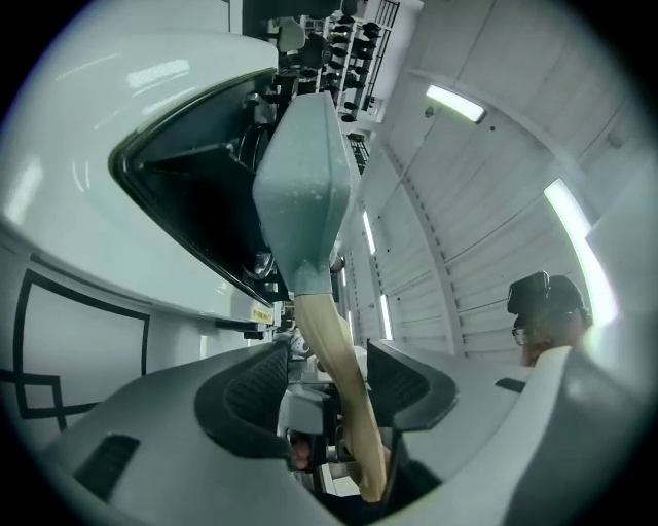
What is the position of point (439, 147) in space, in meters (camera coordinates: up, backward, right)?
(1.862, -1.867, 1.802)

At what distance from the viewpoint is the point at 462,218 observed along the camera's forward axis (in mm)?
1696

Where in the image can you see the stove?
(62, 135)

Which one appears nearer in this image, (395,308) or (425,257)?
(425,257)

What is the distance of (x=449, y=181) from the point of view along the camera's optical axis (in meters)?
1.82

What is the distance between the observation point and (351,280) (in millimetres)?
5378

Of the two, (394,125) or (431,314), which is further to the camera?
(394,125)

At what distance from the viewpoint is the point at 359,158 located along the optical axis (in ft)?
13.96

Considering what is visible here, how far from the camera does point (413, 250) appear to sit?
9.179 ft

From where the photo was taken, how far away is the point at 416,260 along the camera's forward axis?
2.70 metres

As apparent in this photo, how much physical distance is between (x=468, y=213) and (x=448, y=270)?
2.834 feet

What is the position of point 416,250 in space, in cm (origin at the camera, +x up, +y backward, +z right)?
(20.7, -270.1, 166.1)

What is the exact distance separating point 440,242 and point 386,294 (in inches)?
80.59

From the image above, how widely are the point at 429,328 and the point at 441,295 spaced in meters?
0.82

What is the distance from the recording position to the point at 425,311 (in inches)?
94.69

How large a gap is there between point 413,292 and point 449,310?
108.8 cm

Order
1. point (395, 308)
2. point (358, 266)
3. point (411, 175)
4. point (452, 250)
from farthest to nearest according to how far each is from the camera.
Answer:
point (358, 266) > point (395, 308) > point (411, 175) > point (452, 250)

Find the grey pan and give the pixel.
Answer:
(298, 184)

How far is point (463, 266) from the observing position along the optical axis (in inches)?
67.23
